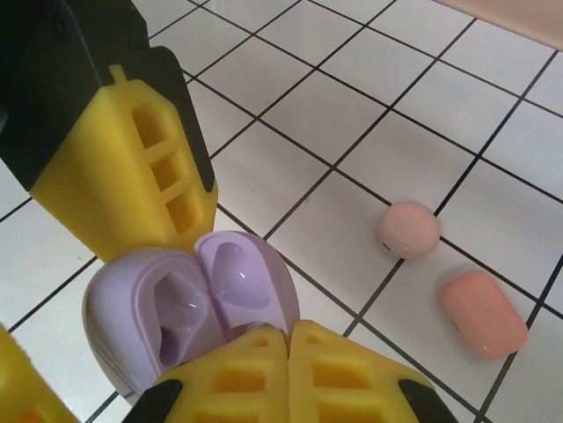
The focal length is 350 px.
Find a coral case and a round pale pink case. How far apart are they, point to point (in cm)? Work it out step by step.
Coral case: pixel (483, 312), depth ≈ 24.3 cm
Round pale pink case: pixel (409, 229), depth ≈ 27.8 cm
Difference across the image ≈ 7.0 cm
Depth difference = 27.8 − 24.3 = 3.5 cm
Total distance = √(difference across the image² + depth difference²) = √(7.0² + 3.5²) = 7.8 cm
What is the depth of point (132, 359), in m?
0.07
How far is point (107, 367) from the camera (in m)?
0.08
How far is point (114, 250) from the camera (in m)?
0.10
